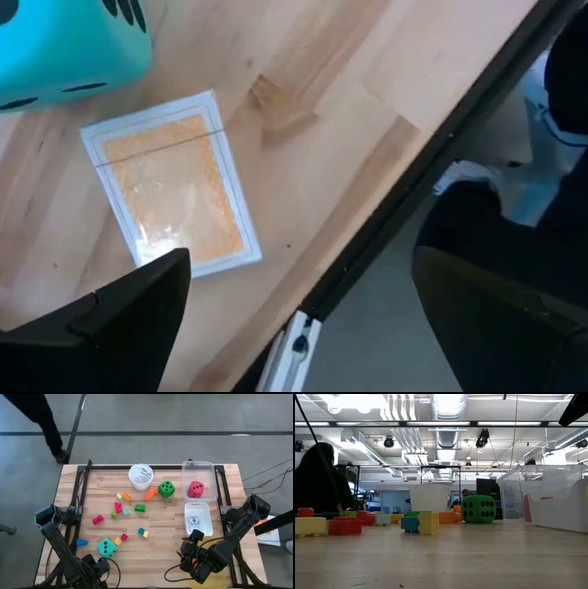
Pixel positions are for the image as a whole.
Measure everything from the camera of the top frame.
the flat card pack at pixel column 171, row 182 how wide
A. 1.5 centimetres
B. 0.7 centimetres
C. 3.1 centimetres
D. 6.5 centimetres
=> D
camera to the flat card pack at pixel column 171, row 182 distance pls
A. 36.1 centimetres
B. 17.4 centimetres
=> B
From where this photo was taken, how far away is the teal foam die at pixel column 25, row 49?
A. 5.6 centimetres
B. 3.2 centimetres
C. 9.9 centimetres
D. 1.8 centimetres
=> C
